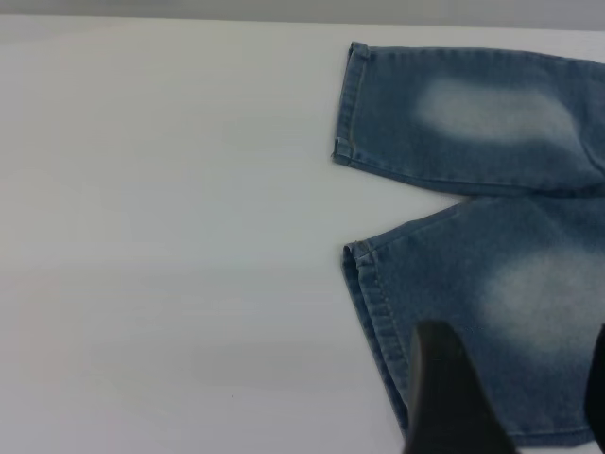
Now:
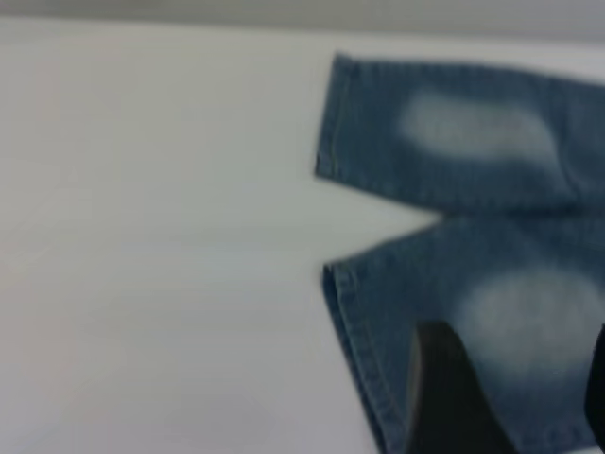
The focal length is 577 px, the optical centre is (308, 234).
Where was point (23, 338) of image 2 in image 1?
[41, 319]
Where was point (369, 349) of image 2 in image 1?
[391, 329]
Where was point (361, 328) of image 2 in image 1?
[383, 309]
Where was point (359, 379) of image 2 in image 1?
[382, 359]
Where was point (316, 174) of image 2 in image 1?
[335, 160]
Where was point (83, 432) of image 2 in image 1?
[102, 412]
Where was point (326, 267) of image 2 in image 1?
[346, 248]
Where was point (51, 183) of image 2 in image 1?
[69, 170]
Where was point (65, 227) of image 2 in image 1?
[83, 211]
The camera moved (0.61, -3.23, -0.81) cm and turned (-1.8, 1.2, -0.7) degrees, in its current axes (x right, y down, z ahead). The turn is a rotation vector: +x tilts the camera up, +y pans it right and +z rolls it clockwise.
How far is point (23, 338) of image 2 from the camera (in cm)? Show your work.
In image 1: (41, 319)
Lens distortion: small
With the camera's turn undone = (41, 319) rotated by (1.8, -1.2, 0.7) degrees = (26, 298)
Disparity in y = 298 − 338 = -40 px
Pixels from centre = 298 − 234 = 64 px
Depth = (focal length × move down − pixels from centre × move ahead) / disparity = (577 × (-3.23) − 64 × (-0.81)) / (-40) = (-1863.71 − (-51.84)) / (-40) = -1811.87 / (-40) = 45.3 cm
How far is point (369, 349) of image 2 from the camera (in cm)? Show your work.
In image 1: (391, 329)
Lens distortion: small
With the camera's turn undone = (391, 329) rotated by (1.8, -1.2, 0.7) degrees = (377, 311)
Disparity in y = 311 − 349 = -38 px
Pixels from centre = 311 − 234 = 77 px
Depth = (focal length × move down − pixels from centre × move ahead) / disparity = (577 × (-3.23) − 77 × (-0.81)) / (-38) = (-1863.71 − (-62.37)) / (-38) = -1801.34 / (-38) = 47.4 cm
